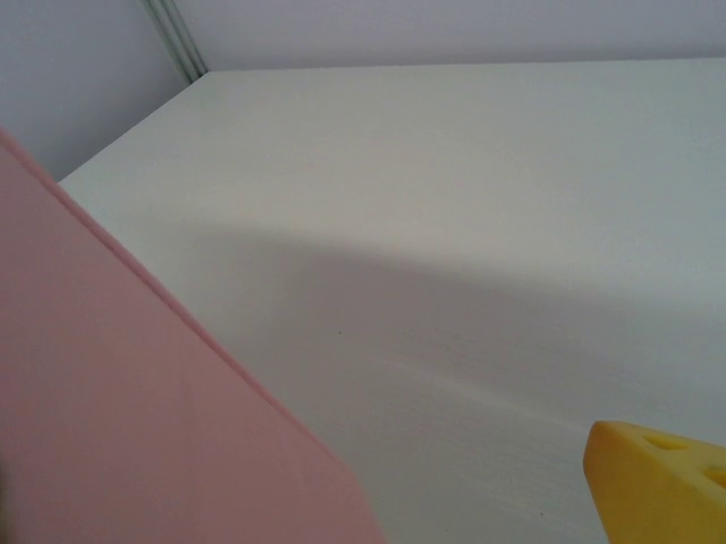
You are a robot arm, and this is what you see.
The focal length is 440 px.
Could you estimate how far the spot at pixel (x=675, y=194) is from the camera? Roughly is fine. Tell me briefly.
Maybe 31cm.
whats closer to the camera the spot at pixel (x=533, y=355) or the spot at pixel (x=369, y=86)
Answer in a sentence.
The spot at pixel (x=533, y=355) sits closer.
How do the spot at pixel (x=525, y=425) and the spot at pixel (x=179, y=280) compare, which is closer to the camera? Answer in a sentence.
The nearer one is the spot at pixel (x=525, y=425).
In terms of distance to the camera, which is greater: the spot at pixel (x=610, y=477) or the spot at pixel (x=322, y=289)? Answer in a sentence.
The farther one is the spot at pixel (x=322, y=289).
